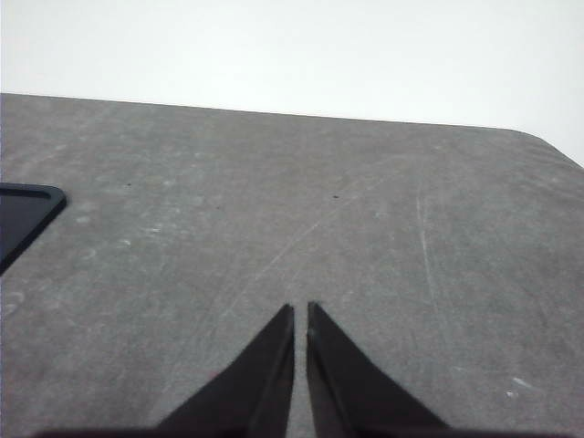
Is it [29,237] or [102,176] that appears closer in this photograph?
[29,237]

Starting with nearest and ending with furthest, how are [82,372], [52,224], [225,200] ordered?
[82,372]
[52,224]
[225,200]

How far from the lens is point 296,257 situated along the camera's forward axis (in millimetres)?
362

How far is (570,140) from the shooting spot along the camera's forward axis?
74.0cm

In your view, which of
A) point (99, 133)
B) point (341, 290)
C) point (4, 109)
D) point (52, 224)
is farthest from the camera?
point (4, 109)

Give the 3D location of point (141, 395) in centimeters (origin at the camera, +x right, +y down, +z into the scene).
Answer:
(-9.1, 10.2, 23.8)

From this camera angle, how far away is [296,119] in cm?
69.3

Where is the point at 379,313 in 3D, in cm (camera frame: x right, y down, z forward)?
(6.0, 7.2, 31.1)

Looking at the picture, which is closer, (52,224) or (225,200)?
(52,224)

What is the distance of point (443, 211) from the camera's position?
0.46 m

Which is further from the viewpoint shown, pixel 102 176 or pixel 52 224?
pixel 102 176

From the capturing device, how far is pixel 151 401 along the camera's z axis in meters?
0.24

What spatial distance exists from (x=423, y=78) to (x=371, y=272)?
0.45 m

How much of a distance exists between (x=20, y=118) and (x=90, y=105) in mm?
103

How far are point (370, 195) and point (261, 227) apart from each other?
146 millimetres

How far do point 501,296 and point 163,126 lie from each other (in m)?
0.50

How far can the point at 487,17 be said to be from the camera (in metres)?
0.64

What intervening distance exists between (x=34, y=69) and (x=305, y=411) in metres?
0.71

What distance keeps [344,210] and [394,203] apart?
0.06 m

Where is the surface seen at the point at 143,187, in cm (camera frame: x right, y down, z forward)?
(-16.9, -3.3, 44.8)

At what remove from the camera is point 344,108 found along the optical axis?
70.8 centimetres

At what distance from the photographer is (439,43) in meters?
0.66

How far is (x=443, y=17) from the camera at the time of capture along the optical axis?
25.05 inches
